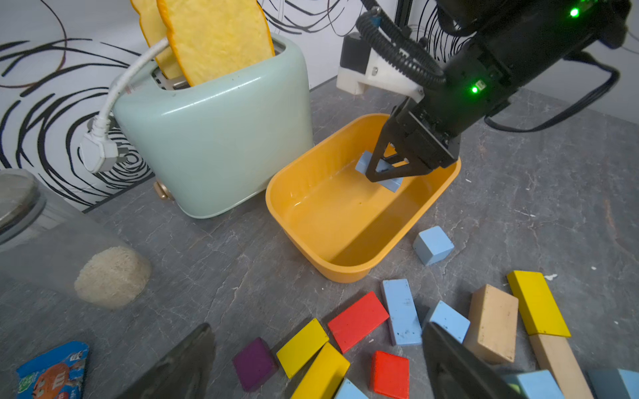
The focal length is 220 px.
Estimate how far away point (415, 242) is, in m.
0.28
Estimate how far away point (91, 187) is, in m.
0.38
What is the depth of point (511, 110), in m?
0.46
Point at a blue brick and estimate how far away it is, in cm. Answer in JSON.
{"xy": [404, 326], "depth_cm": 22.7}
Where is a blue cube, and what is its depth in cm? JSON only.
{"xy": [537, 385], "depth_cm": 18.5}
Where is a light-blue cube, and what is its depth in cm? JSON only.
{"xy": [433, 245], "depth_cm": 26.1}
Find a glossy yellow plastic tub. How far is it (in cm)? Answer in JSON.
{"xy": [344, 220], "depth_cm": 31.7}
